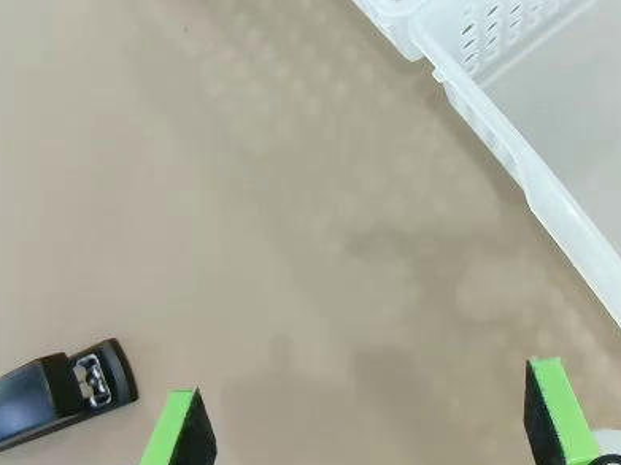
[request] Which is farther out, the point at column 253, row 424 or the larger basket near column 574, row 248?
[reply] the point at column 253, row 424
[request] Distance of the black stapler near column 34, row 403 from the lens, in inches?
[reply] roughly 8.8 inches
[request] Is the point at column 0, row 170 more distant from the camera than 20 inches?
[reply] no
[request] Could you estimate how far the point at column 348, row 211 is from the camera, in inches?
[reply] roughly 9.9 inches
[request] More than 5 inches between the camera and the point at column 467, row 295?
[reply] yes
[request] what depth is the point at column 585, row 353 at
Measure in inches.
[reply] roughly 8.8 inches
[request] Let me check the distance from the point at column 239, row 305 to the larger basket near column 574, row 248. Measure in inches.
[reply] roughly 6.0 inches
